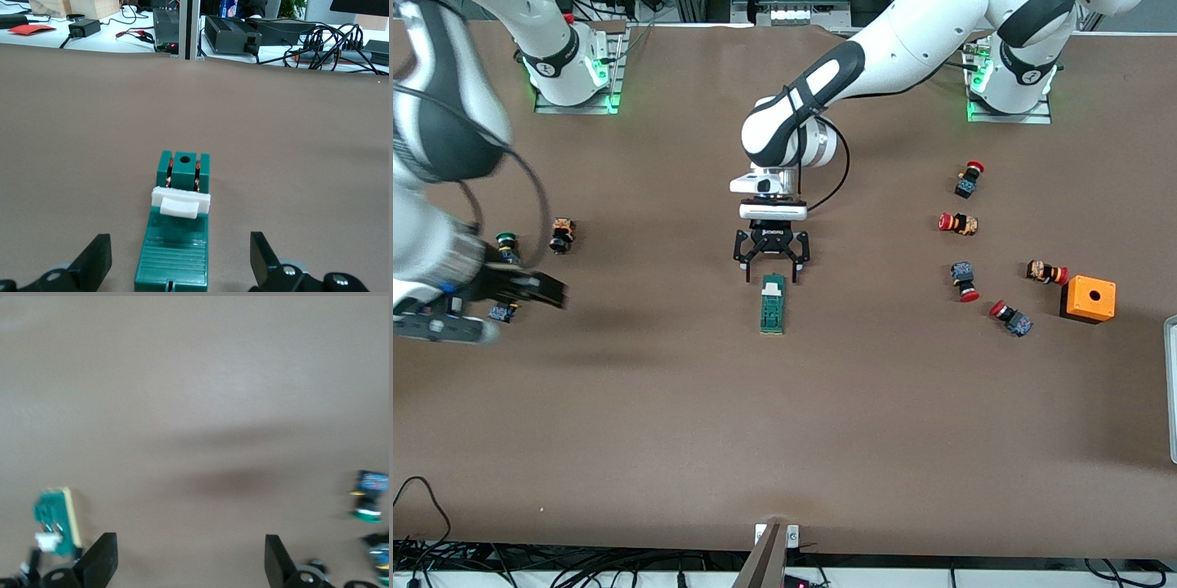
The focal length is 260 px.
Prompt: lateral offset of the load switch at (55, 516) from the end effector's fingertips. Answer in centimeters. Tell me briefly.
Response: Roughly 25.8 centimeters left.

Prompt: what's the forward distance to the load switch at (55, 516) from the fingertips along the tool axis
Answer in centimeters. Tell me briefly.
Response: 27.4 centimeters ahead.

